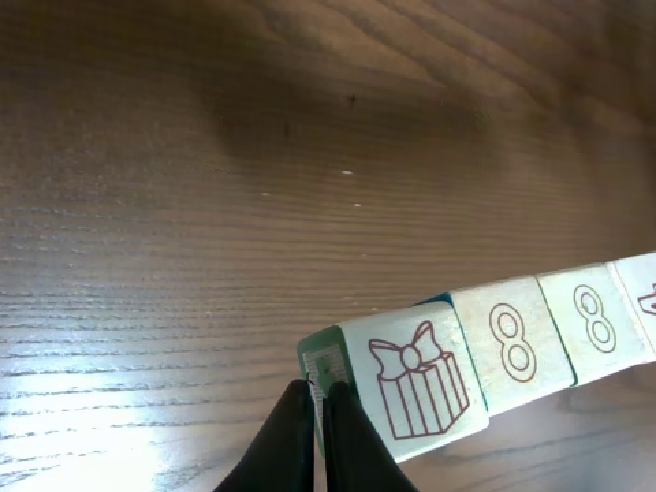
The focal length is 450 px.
Input: How far is the blocks at 515,349 away from point 305,305, in centimetres?
Output: 12.0cm.
Input: Tell me which of the blocks at 515,349 and point 185,166 is more distant from the lens.
Output: Point 185,166.
Input: Along the viewing direction, how far away is point 187,338, in centimetres?
Output: 19.2cm.
Input: Tell me the distance from the viewpoint to point 422,175. Report lengths in centimetres.
Output: 24.6cm.
